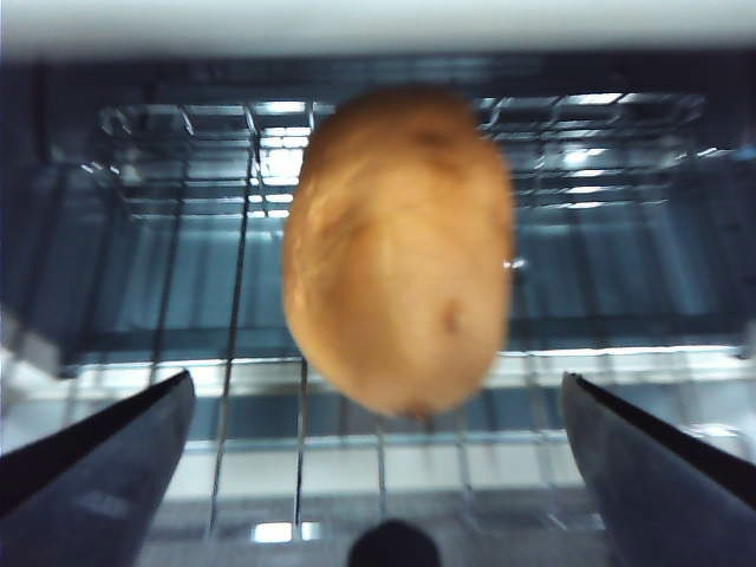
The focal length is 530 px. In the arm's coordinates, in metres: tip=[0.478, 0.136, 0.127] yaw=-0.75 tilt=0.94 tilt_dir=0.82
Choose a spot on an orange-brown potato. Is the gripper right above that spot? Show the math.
Orange-brown potato: at (401, 248)
Spot straight below the gripper: (387, 384)
Offset right in the picture ~ 0.003 m
Offset up in the picture ~ 0.022 m
Picture right, in the arm's axes = (cos(yaw), sin(yaw)) = (cos(-0.75), sin(-0.75)) = (0.732, -0.682)
Picture up, in the arm's axes = (-sin(yaw), cos(yaw)) = (0.682, 0.732)
Move = offset right * picture right + offset up * picture up = 0.003 * (0.732, -0.682) + 0.022 * (0.682, 0.732) = (0.017, 0.014) m
Goal = tip + move = (0.478, 0.136) + (0.017, 0.014) = (0.495, 0.150) m
Distance to move = sqrt(0.017**2 + 0.014**2) = 0.022 m
Lined up (within 0.02 m)? 0.022 >= 0.02, so no
